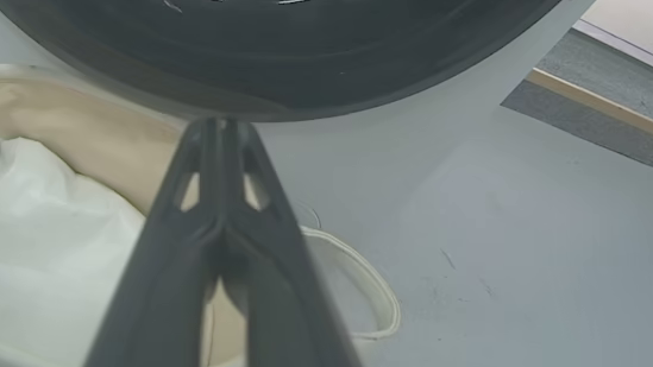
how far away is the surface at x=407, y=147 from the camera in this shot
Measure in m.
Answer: That's 0.580m.
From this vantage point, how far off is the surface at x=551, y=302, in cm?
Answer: I'd estimate 98.3cm.
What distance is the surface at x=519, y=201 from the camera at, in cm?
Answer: Estimated at 111.5cm.
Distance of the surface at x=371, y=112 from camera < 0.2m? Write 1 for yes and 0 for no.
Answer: 0
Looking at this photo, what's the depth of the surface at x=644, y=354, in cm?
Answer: The surface at x=644, y=354 sits about 101.2cm away.
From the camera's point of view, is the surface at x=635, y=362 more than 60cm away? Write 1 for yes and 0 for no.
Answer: 1
